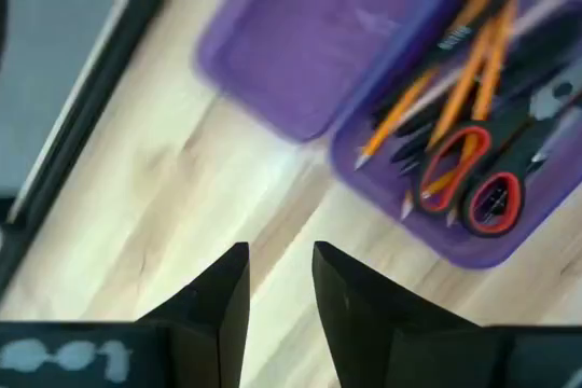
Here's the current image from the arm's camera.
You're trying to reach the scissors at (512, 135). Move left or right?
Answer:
right
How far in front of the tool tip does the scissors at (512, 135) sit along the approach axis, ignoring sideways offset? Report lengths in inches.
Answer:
4.9
